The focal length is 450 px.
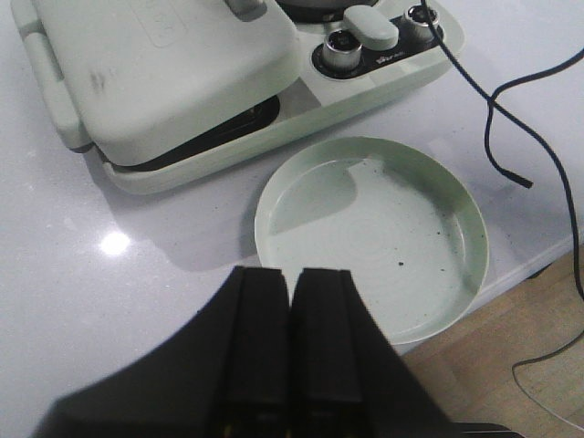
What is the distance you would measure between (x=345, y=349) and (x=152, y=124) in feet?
0.83

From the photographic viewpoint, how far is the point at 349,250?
36.3 centimetres

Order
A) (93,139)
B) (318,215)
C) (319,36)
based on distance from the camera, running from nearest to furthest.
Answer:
1. (93,139)
2. (318,215)
3. (319,36)

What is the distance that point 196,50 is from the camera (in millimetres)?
316

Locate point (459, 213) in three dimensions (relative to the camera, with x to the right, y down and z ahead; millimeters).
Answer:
(141, 13, 379)

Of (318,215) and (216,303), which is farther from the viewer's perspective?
(318,215)

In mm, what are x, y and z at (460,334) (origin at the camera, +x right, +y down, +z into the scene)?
(422, 342, 1135)

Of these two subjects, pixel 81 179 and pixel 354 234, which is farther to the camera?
pixel 81 179

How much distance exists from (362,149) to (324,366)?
343 millimetres

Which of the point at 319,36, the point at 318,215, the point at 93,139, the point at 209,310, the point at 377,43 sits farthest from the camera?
the point at 319,36

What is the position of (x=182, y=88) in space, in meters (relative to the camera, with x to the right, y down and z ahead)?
(-0.074, -0.074, 0.304)

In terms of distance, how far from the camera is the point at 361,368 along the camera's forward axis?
0.08 m

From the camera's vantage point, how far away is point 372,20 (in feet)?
1.21

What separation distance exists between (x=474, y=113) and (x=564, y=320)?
3.181ft

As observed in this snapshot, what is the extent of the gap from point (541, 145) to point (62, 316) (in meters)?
0.44

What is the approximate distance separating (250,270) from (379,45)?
0.951 ft

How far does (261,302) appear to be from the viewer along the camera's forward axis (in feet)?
0.32

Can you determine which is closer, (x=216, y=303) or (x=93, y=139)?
(x=216, y=303)

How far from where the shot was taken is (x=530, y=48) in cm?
50.2

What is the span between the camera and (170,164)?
0.33m

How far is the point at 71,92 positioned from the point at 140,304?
161mm

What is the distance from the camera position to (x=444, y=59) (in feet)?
1.34

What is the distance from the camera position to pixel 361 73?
39.0cm
